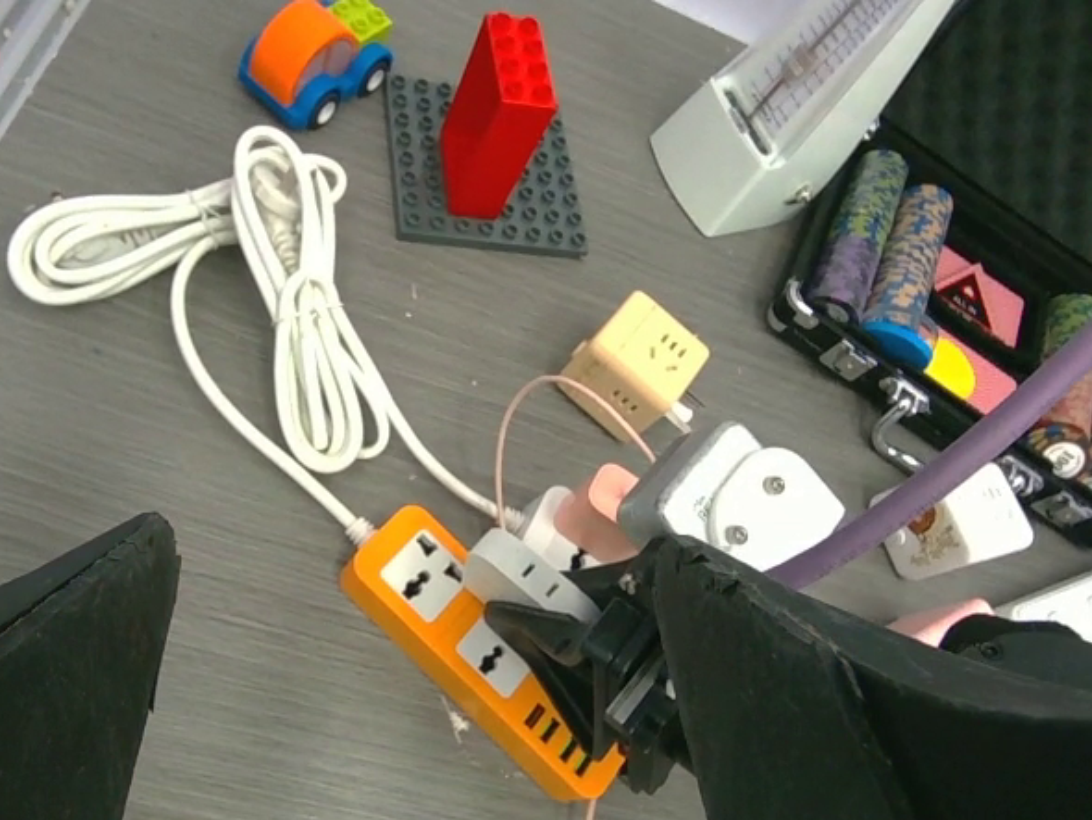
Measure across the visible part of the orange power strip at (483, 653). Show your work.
Real size ≈ 15.5 cm
Endpoints: (373, 537), (608, 784)
Size in the image = √((608 - 373)² + (784 - 537)²) = 341 px
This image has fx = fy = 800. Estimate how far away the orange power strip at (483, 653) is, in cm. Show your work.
Depth = focal length × real size / size in the image = 800 × 15.5 / 341 = 36.4 cm
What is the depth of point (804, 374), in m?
0.55
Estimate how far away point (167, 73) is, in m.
0.49
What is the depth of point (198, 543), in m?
0.39
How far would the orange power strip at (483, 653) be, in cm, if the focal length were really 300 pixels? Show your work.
Depth = focal length × real size / size in the image = 300 × 15.5 / 341 = 13.6 cm
